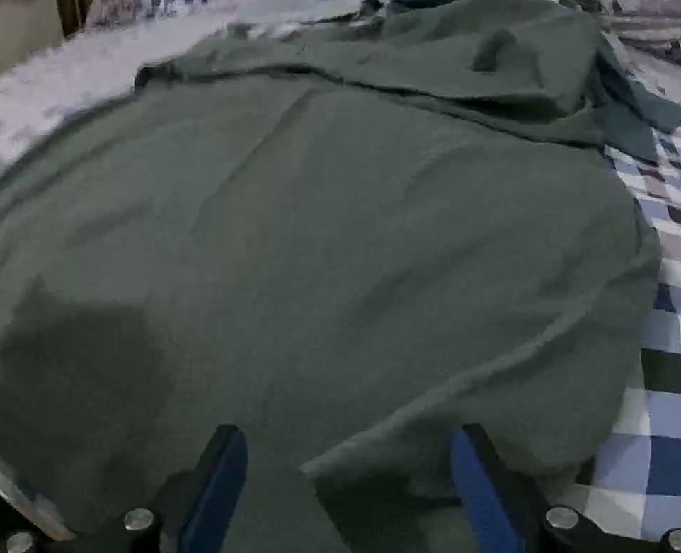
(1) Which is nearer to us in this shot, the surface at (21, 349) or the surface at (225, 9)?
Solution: The surface at (21, 349).
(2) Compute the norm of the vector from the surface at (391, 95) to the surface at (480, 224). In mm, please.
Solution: 178 mm.
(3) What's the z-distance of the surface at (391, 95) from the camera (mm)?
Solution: 330 mm.
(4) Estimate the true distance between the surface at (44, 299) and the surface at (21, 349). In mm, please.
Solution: 30 mm.
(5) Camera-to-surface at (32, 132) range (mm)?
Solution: 352 mm.
